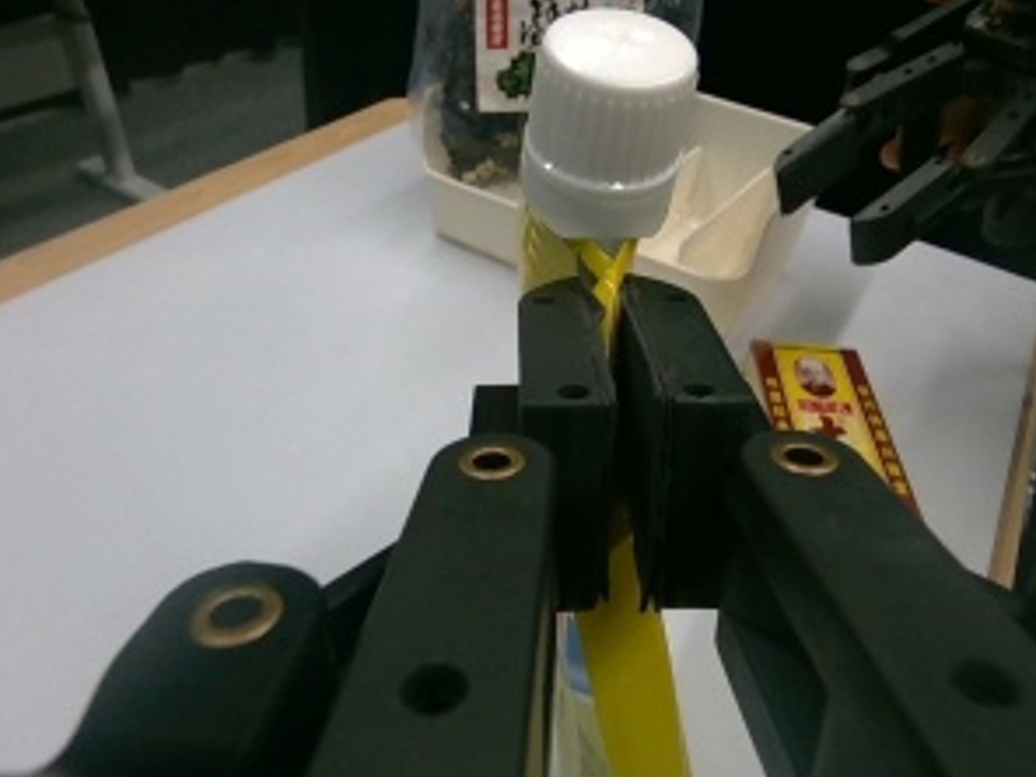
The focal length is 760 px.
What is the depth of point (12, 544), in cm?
30.4
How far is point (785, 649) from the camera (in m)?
0.077
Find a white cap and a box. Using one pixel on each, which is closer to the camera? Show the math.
White cap: at (607, 131), depth ≈ 10.1 cm
Box: at (719, 246), depth ≈ 45.2 cm
Depths: 10.1 < 45.2
Closer to the camera: white cap
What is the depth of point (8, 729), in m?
0.250
